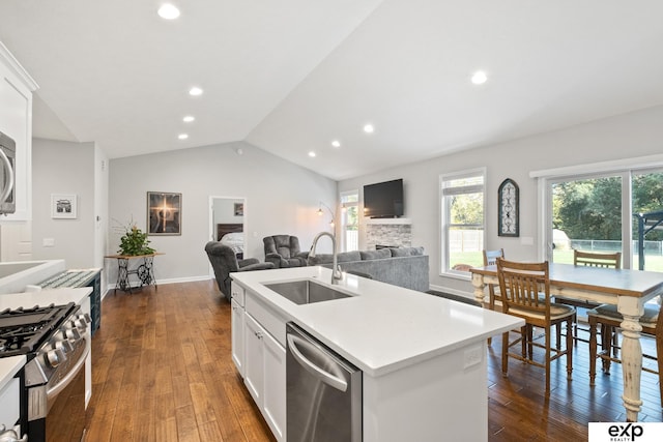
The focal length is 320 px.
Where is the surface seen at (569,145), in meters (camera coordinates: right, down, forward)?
(3.08, -0.98, 4.14)

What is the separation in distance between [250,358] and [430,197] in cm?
483

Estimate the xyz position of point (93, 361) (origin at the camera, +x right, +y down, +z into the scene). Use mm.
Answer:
(-2264, 1342, 3051)

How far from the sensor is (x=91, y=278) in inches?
137

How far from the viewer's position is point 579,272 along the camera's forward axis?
112 inches

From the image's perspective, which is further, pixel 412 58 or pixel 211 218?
pixel 211 218

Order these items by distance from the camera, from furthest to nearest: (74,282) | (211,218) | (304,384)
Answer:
(211,218)
(74,282)
(304,384)

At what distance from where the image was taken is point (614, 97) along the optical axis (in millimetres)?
3439

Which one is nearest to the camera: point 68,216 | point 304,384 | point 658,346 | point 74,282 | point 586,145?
point 304,384

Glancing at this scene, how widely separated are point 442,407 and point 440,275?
4.90 m

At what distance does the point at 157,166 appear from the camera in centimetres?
684

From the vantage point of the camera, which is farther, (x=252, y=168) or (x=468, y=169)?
(x=252, y=168)

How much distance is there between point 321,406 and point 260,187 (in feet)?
23.6

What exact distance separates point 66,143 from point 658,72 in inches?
283

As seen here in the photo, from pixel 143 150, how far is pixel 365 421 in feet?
22.3

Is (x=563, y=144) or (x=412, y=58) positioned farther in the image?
(x=563, y=144)

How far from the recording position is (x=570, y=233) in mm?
4250

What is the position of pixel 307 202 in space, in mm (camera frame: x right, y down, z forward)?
(-668, -512, 8789)

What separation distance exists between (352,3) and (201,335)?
3.77 meters

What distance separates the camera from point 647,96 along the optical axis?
333 centimetres

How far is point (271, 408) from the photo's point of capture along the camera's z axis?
1.82 m

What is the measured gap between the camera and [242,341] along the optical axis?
2424 mm

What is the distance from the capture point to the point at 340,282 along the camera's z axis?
2305 millimetres
